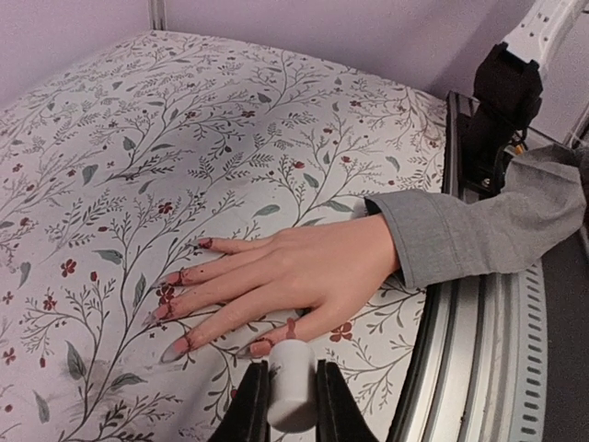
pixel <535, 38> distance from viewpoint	25cm
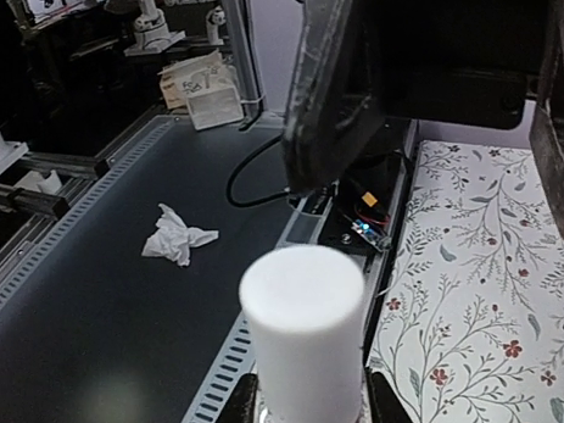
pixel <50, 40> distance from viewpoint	275cm
